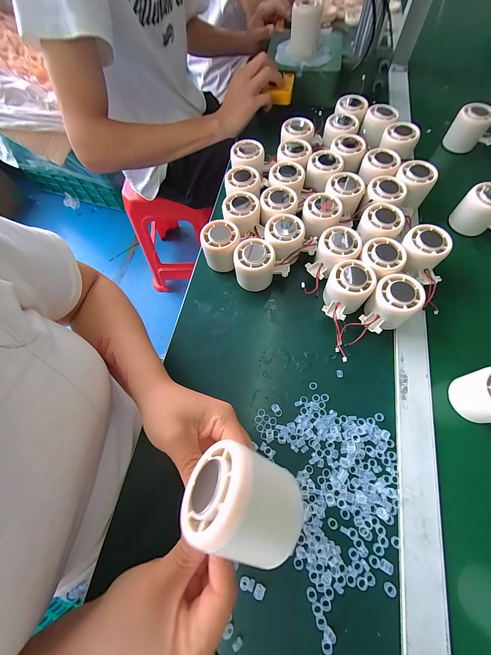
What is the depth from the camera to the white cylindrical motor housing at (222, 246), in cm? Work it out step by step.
Edges: (220, 219), (220, 272)
Actual size across the line of sight ≈ 7.8 cm
Size in the image = 272 - 219 = 53 px
Focal length ≈ 260 px
Depth = focal length · actual size / size in the image = 260 · 7.8 / 53 = 38.3 cm
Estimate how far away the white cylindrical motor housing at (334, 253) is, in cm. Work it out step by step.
Edges: (315, 262), (357, 233)
Actual size across the line of sight ≈ 7.0 cm
Size in the image = √((357 - 315)² + (262 - 233)²) = 51 px
Depth = focal length · actual size / size in the image = 260 · 7.0 / 51 = 35.7 cm
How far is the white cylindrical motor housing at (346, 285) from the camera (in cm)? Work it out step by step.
Edges: (344, 261), (344, 319)
Actual size across the line of sight ≈ 7.7 cm
Size in the image = 319 - 261 = 58 px
Depth = focal length · actual size / size in the image = 260 · 7.7 / 58 = 34.5 cm
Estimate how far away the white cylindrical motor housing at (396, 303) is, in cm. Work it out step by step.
Edges: (362, 323), (417, 281)
Actual size across the line of sight ≈ 8.9 cm
Size in the image = √((417 - 362)² + (323 - 281)²) = 69 px
Depth = focal length · actual size / size in the image = 260 · 8.9 / 69 = 33.5 cm
